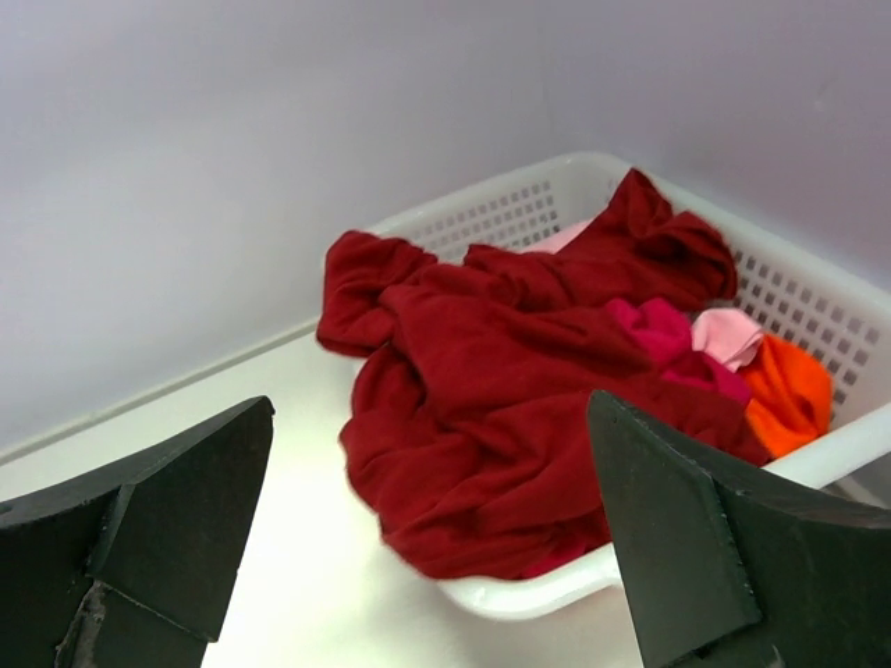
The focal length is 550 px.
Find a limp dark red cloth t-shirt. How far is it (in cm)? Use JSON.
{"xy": [503, 402], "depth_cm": 26.3}
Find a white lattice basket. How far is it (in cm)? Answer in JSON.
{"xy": [823, 298], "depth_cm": 30.2}
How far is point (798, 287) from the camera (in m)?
0.32
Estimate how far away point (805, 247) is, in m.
0.32
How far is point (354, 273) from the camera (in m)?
0.39
